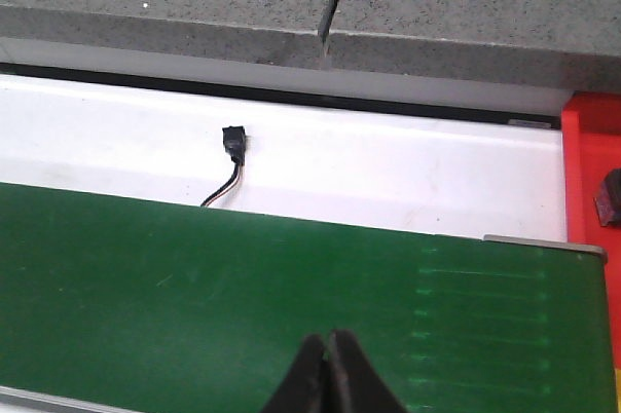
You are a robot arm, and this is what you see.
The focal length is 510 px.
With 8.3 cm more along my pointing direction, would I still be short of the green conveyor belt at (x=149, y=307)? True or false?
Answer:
True.
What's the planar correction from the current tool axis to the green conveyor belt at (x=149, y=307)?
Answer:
12.1 cm to the left, then 9.2 cm down.
